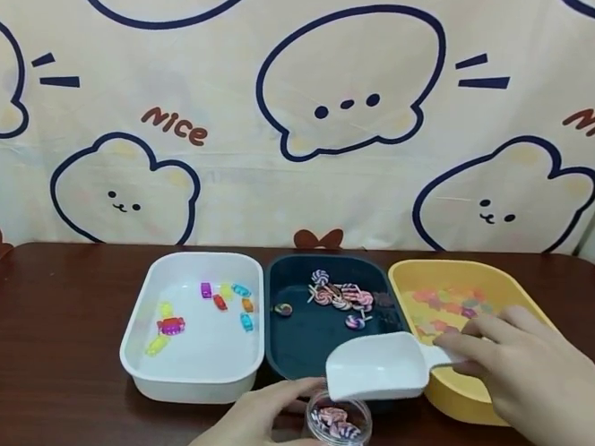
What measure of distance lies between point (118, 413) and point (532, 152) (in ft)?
2.341

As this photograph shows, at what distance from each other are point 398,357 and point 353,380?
0.042 m

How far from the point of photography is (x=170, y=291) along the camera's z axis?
64.1 cm

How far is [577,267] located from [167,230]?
69.6cm

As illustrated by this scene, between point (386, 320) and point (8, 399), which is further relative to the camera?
point (386, 320)

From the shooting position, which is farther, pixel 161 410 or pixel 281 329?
pixel 281 329

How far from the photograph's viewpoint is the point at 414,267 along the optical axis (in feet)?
2.279

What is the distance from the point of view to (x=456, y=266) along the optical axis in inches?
26.81

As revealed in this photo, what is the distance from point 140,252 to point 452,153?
0.560 metres

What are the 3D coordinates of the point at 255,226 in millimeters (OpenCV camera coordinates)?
(-78, 7, 776)

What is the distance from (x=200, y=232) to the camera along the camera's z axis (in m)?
0.768

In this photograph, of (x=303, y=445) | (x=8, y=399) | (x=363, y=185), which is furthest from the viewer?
(x=363, y=185)

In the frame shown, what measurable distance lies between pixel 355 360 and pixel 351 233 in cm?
42.8

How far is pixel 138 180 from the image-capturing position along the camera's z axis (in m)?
0.693

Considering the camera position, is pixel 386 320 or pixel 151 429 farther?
pixel 386 320

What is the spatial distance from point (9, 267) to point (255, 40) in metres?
0.584

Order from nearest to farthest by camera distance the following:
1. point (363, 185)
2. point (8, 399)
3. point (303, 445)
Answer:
point (303, 445) < point (8, 399) < point (363, 185)

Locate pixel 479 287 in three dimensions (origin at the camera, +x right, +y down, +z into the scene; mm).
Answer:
(254, 101, 676)

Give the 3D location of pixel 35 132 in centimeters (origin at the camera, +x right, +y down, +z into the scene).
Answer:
(-42.8, -16.5, 63.5)

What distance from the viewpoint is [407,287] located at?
70.0 cm

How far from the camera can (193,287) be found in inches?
25.86

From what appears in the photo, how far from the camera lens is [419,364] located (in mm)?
360

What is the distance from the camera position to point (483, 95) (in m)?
0.695
